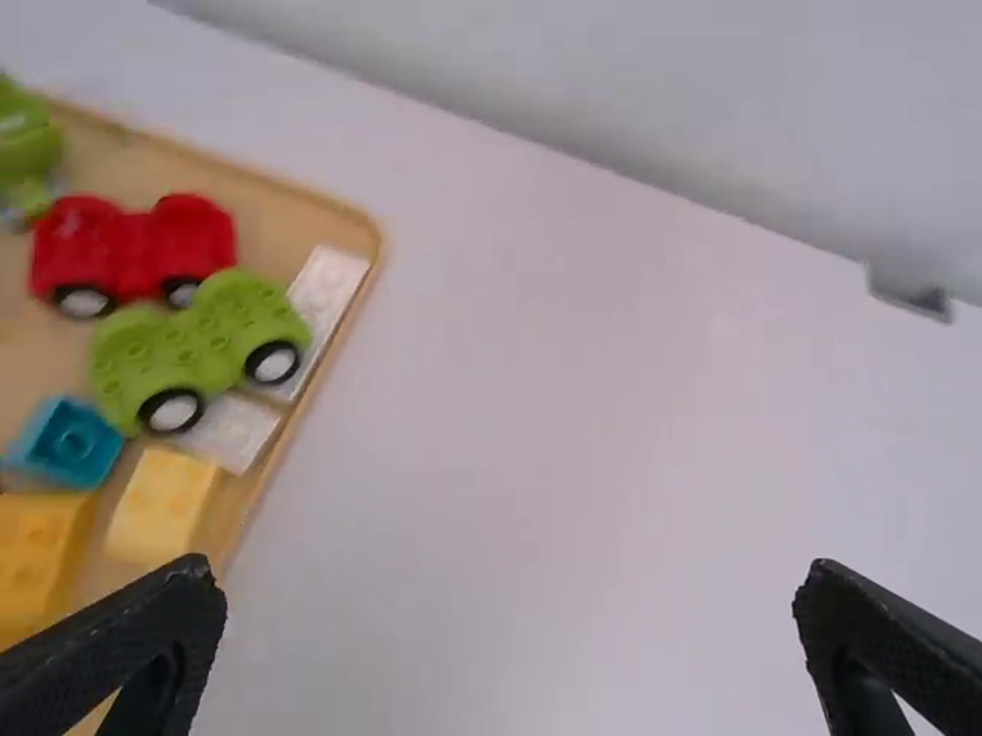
The forward distance from the fingertips along the approach axis to the blue block at 66,445 is 5.8 inches.
To center on the orange-yellow block at 161,505, the arm must translate left.
To line the gripper up with the blue block at 66,445, it needs to move 7.5 inches left.
The fingertips would come level with the orange-yellow block at 161,505 after a forward move of 5.1 inches.
